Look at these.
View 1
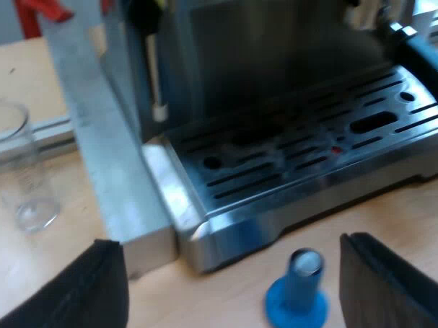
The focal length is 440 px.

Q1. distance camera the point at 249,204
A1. It's 369 mm away.

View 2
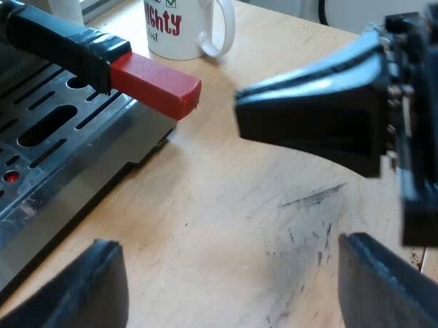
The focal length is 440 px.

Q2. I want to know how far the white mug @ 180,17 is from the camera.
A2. I'd estimate 491 mm.

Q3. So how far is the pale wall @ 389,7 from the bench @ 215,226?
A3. Estimated: 1183 mm.

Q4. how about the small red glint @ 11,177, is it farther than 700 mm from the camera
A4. No.

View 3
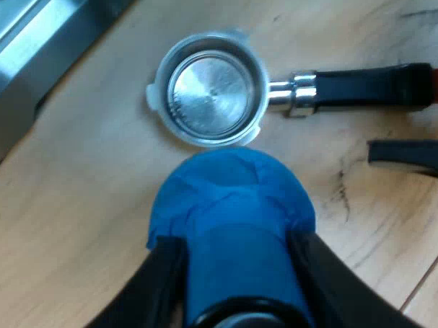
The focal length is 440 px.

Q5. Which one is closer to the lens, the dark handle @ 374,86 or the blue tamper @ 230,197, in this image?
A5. The blue tamper is closest.

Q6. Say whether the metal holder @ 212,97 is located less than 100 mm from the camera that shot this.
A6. No.

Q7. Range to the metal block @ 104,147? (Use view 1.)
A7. 430 mm or so.

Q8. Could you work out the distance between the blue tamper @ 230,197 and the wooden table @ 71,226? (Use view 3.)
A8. 167 mm or so.

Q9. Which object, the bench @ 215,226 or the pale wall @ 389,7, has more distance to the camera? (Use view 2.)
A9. That would be the pale wall.

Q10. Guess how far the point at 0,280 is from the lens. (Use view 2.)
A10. Close to 275 mm.

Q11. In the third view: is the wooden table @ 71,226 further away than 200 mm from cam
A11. Yes.

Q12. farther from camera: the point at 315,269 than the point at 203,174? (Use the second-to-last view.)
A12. No.

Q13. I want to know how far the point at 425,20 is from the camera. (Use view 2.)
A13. Estimated at 176 mm.

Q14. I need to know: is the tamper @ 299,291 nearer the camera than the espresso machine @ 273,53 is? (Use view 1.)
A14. Yes.

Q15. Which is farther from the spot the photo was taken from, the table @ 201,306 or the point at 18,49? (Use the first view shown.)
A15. The point at 18,49, by depth.

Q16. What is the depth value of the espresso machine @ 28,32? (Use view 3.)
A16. Maybe 211 mm.

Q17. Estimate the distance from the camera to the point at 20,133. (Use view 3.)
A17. Approximately 241 mm.

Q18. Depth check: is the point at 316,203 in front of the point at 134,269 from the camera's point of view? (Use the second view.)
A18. No.

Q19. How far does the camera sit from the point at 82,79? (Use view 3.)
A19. 266 mm or so.

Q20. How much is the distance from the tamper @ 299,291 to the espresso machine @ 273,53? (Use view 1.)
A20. Estimated: 232 mm.

